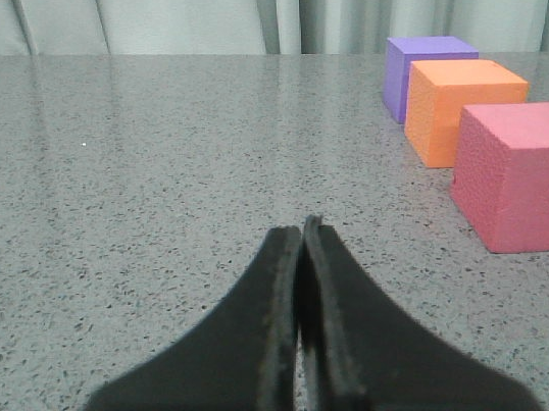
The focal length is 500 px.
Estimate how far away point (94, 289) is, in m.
0.23
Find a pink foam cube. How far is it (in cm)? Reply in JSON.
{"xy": [538, 168], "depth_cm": 23.5}
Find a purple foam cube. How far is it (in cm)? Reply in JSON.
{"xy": [404, 49], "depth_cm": 41.0}
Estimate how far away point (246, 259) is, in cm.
25.1
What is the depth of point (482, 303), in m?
0.22
